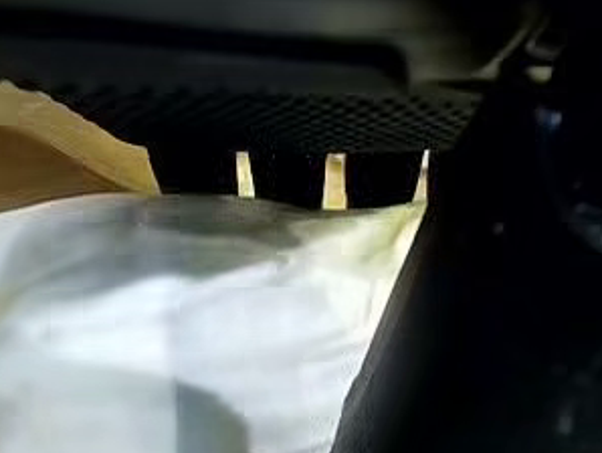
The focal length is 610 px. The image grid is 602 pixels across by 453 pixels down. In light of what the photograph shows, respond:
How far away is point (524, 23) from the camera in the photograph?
1.95 inches

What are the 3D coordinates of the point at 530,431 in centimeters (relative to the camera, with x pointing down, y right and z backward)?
(1.7, 1.9, -4.8)

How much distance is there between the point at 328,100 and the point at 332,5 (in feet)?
0.04

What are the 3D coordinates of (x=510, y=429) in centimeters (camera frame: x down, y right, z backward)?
(1.7, 1.8, -4.8)

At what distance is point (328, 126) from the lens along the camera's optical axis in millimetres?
70

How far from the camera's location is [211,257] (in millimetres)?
97

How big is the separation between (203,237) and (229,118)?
0.104 ft

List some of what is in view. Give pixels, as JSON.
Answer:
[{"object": "white stalk", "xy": [130, 369]}]

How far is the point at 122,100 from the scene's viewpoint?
68 millimetres

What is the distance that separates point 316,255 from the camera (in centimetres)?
10.2

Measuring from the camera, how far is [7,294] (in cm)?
9.5

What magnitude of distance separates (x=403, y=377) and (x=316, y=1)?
0.103 ft

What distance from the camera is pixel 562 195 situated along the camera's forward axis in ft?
0.14

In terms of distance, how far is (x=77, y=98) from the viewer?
0.07 meters
